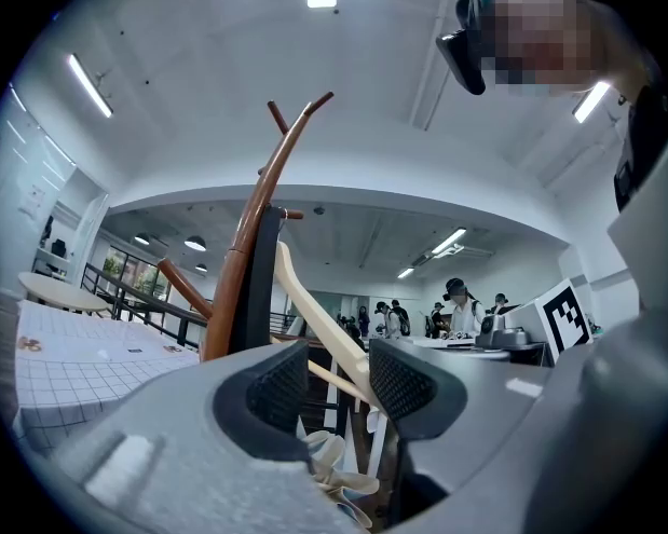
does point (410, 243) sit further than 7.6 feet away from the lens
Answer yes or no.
yes
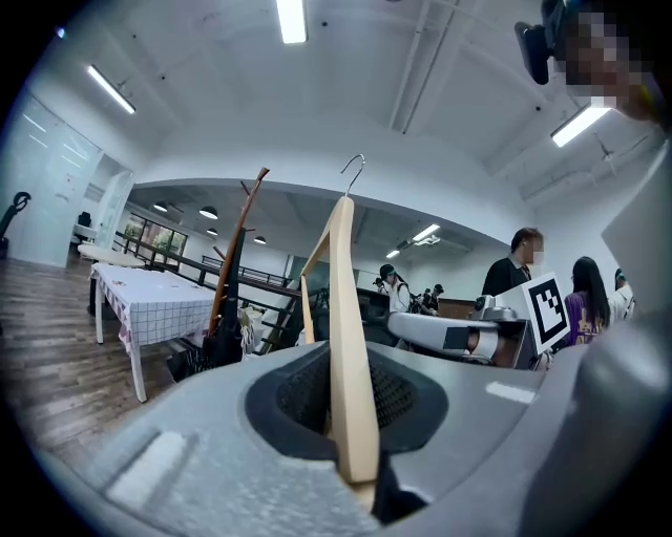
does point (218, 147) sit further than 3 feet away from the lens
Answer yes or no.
yes
